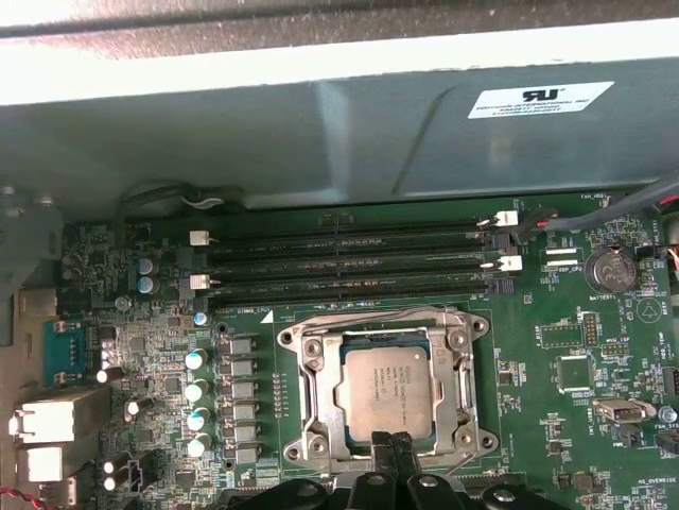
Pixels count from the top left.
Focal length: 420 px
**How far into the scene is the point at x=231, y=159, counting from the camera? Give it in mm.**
It's 147 millimetres away.

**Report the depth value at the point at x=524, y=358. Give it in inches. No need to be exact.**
I'd say 8 inches.

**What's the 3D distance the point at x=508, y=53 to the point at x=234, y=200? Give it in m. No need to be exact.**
That's roughly 0.16 metres.

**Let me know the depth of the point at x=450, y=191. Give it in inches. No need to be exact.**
The point at x=450, y=191 sits about 8 inches away.

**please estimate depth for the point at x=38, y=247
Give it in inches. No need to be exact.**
Maybe 6 inches.

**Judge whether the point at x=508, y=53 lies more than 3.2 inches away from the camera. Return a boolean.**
false

